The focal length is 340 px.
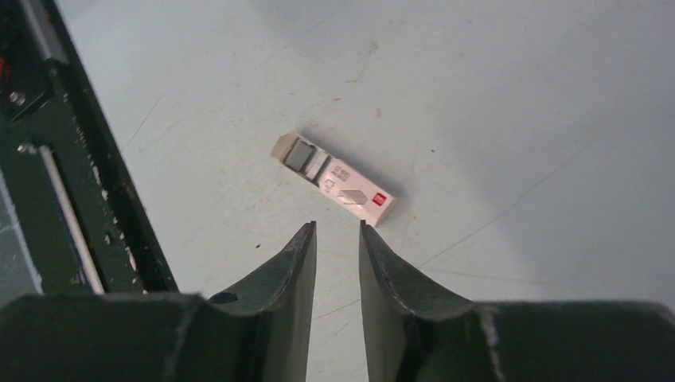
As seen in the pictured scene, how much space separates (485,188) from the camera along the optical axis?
0.255m

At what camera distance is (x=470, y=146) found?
0.260 metres

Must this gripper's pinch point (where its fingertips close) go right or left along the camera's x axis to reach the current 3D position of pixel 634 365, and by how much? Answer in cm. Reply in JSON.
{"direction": "right", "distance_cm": 2.8}

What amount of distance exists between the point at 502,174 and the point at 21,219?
48.9cm

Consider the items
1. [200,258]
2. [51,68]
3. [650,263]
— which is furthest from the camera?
[51,68]

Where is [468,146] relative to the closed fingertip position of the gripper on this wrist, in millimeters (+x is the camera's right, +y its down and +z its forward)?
(99, -51, 110)

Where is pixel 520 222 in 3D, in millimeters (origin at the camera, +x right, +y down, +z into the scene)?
(131, 23, 248)

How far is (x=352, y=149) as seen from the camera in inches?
11.19

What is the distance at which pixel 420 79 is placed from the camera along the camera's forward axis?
0.892 ft

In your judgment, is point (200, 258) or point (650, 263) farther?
point (200, 258)

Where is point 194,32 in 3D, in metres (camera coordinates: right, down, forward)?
(-0.142, -0.155, 0.332)

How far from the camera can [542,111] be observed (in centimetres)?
24.7

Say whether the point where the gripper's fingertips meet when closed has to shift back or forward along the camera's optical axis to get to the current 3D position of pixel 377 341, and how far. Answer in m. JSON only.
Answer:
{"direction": "back", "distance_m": 0.072}

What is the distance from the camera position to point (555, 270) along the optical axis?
0.240m

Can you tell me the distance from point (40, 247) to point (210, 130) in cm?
23.7

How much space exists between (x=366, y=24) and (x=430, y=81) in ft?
0.243

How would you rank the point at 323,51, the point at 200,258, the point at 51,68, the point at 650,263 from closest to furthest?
the point at 650,263, the point at 323,51, the point at 200,258, the point at 51,68

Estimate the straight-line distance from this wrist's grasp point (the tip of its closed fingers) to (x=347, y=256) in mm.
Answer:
137

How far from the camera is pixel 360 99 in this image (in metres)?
0.284

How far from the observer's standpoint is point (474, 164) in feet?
0.847

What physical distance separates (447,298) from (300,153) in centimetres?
21.9

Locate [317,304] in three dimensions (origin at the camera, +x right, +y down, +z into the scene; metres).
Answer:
(-0.019, 0.094, 0.286)

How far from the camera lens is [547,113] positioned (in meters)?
0.246

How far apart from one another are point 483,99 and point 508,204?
8.1 cm

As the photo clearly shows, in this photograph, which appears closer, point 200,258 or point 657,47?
point 657,47

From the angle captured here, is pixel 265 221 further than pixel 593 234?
Yes

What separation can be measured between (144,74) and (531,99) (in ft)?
1.169
